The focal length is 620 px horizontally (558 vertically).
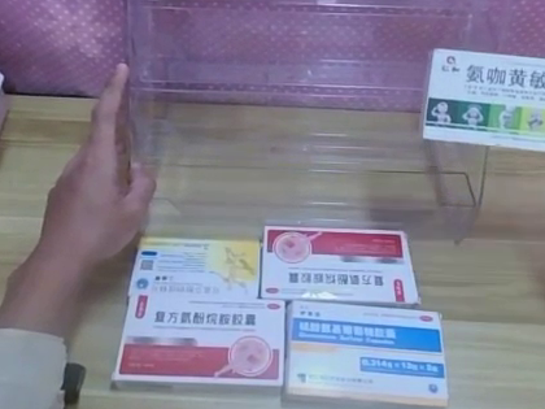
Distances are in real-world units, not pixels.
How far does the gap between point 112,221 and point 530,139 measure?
322 mm

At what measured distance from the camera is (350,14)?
62.8cm

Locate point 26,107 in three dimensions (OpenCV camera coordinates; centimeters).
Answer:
(-27.3, -11.9, 68.2)

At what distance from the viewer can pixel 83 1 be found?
585 mm

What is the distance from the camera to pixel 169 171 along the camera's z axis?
65.5 centimetres

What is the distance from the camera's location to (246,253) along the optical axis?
57.9cm

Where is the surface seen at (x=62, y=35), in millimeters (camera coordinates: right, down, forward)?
(-218, -193, 625)

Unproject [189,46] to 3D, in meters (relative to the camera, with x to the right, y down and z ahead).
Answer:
(-0.092, -0.192, 0.665)

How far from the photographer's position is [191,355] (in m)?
0.52

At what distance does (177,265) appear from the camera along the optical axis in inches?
22.48

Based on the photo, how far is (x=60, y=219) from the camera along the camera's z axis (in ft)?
1.57

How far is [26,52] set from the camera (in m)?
0.67

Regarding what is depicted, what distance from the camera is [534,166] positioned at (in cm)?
65.7

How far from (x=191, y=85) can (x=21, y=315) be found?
35.8 cm
